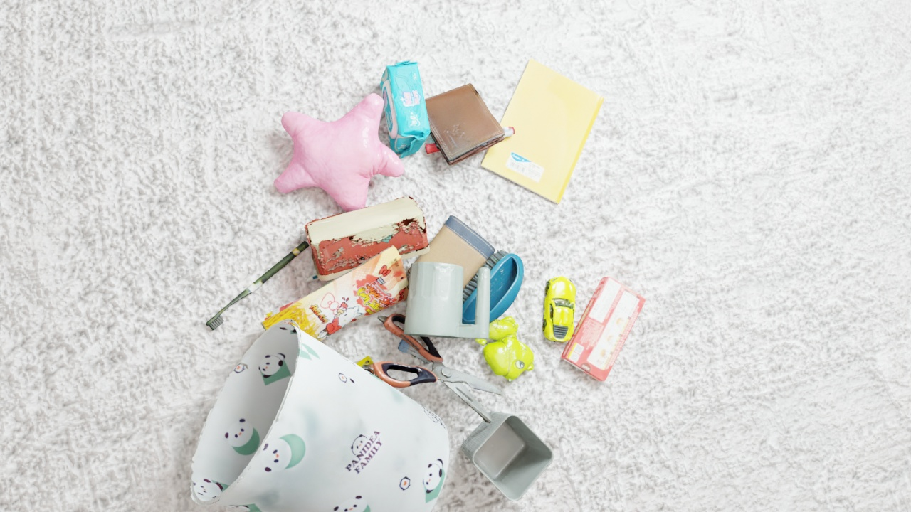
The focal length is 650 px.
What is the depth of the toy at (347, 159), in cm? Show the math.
Opposite edges: (282, 172), (404, 172)
True span ≈ 18.1 cm
Apparent span = 404 - 282 = 122 px
Depth = focal length × true span / apparent span = 650 × 18.1 / 122 = 96.4 cm
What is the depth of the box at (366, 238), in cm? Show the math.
Opposite edges: (311, 253), (425, 222)
True span ≈ 17.1 cm
Apparent span = √((425 - 311)² + (253 - 222)²) = 118 px
Depth = focal length × true span / apparent span = 650 × 17.1 / 118 = 94.2 cm
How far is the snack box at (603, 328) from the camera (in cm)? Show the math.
Opposite edges: (625, 286), (581, 370)
True span ≈ 15.1 cm
Apparent span = √((625 - 581)² + (370 - 286)²) = 95 px
Depth = focal length × true span / apparent span = 650 × 15.1 / 95 = 103.3 cm
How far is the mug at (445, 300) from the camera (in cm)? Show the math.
Opposite edges: (406, 300), (490, 300)
True span ≈ 11.9 cm
Apparent span = 490 - 406 = 84 px
Depth = focal length × true span / apparent span = 650 × 11.9 / 84 = 92.1 cm
